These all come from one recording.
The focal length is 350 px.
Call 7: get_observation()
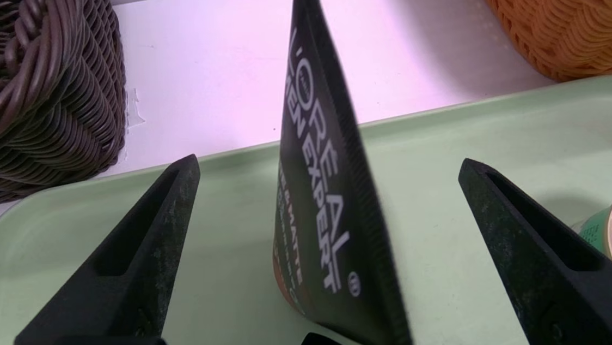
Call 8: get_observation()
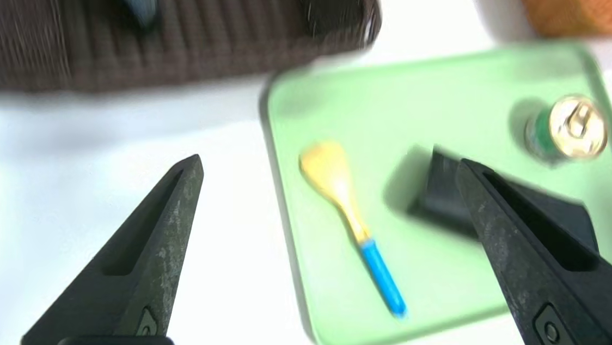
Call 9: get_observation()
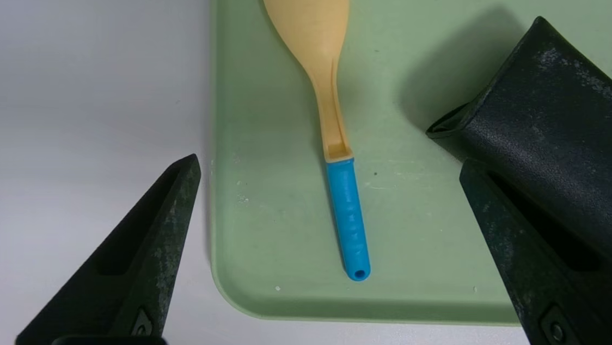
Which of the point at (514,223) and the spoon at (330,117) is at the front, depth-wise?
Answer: point at (514,223)
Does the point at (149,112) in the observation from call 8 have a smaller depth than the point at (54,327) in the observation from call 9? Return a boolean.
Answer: false
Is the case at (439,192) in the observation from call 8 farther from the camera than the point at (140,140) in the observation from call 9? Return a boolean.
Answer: true
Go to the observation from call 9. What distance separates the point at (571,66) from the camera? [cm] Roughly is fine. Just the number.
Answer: 16
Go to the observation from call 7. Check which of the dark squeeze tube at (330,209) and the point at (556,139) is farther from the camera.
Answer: point at (556,139)
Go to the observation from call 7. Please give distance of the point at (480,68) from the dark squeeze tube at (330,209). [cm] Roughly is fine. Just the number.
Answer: 21
